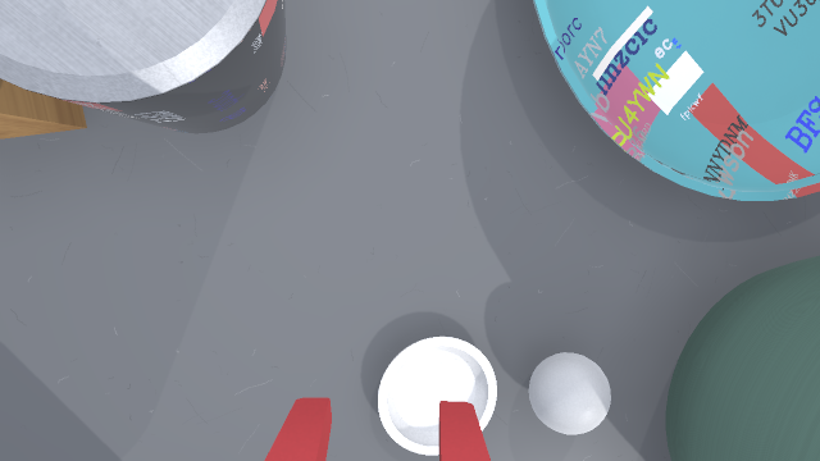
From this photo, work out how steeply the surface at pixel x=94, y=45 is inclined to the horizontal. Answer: 0 deg.
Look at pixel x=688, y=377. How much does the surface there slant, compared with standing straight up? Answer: 21 deg.
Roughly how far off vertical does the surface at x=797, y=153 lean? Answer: 64 deg.
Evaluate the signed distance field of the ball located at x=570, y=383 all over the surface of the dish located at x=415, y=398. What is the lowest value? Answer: 1.3 cm.
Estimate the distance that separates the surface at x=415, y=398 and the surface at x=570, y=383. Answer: 6.4 cm.
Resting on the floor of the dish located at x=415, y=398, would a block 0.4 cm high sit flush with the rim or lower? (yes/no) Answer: Yes.
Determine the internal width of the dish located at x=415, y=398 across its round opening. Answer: 4.3 cm.
